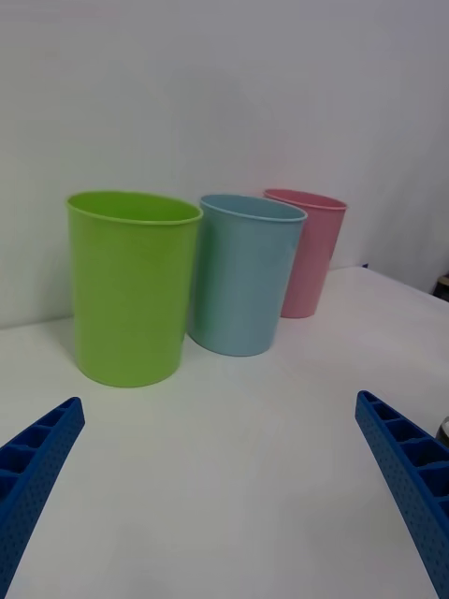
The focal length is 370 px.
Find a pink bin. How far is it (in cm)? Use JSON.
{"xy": [308, 253], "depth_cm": 62.4}
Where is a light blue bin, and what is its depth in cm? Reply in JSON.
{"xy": [245, 275], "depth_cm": 49.7}
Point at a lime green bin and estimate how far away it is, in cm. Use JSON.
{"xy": [130, 290], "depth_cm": 40.1}
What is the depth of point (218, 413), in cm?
44.0
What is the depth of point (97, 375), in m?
0.454
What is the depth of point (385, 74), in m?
0.775
